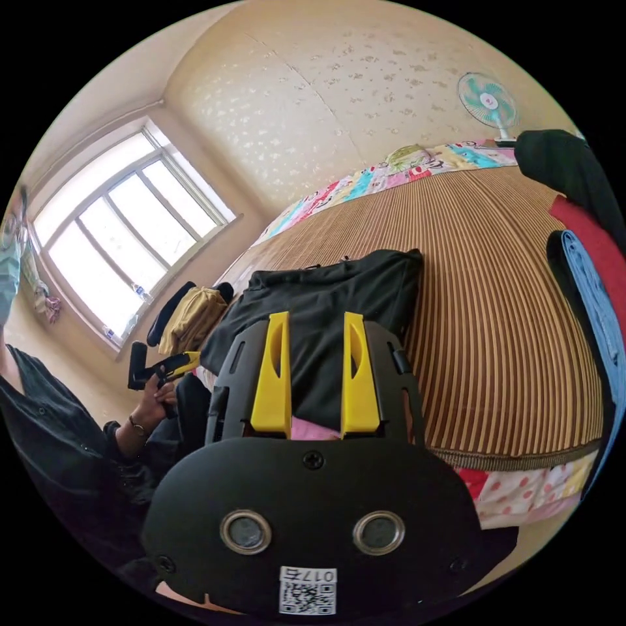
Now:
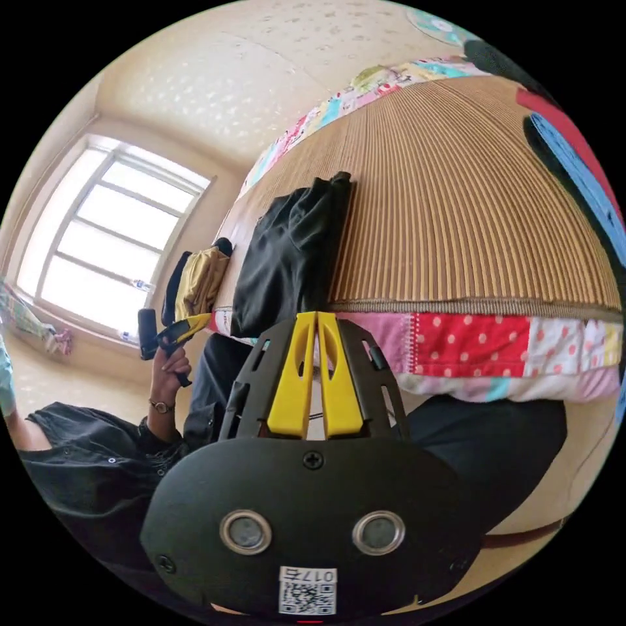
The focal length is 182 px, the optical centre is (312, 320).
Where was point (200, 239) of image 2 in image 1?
[208, 272]
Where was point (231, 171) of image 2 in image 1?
[257, 214]
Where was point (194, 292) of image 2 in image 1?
[184, 328]
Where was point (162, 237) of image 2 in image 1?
[174, 254]
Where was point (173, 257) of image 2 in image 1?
[179, 278]
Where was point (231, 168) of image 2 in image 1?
[258, 211]
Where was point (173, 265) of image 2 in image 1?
[175, 288]
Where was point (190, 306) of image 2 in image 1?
[176, 340]
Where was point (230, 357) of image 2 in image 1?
[200, 406]
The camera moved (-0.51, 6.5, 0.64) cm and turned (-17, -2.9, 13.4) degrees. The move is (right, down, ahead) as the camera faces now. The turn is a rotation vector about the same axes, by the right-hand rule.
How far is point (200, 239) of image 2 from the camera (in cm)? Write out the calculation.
In image 1: (208, 272)
Lens distortion: too large to triangulate
Estimated depth ≈ 147.8 cm
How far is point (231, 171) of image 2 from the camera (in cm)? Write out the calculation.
In image 1: (257, 214)
Lens distortion: too large to triangulate
Estimated depth ≈ 154.3 cm
